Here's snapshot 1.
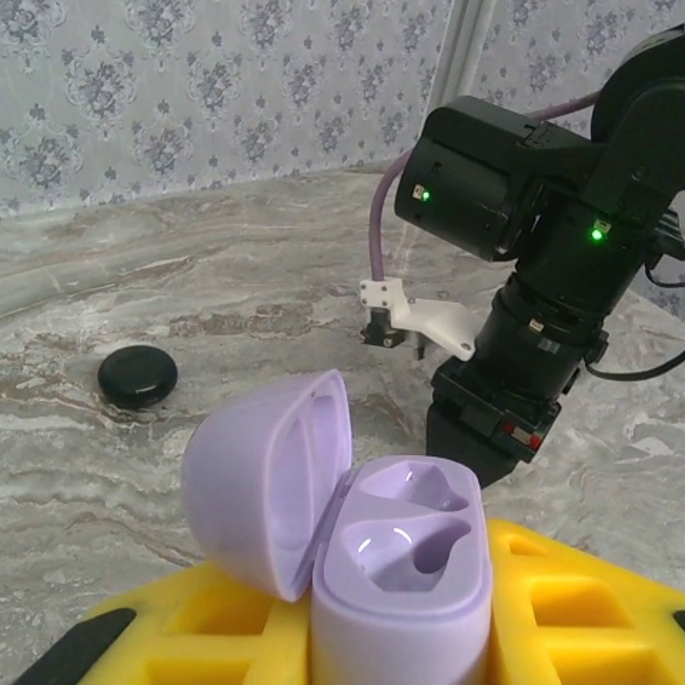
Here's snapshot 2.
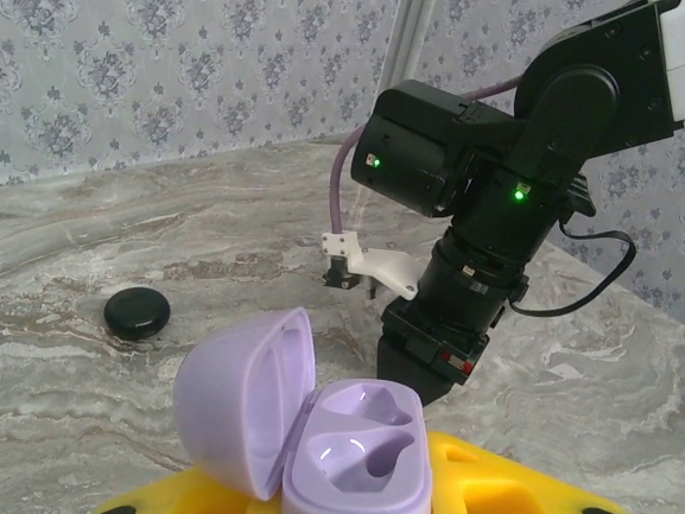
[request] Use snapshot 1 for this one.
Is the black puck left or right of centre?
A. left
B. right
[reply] A. left
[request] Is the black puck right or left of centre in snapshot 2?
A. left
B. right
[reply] A. left
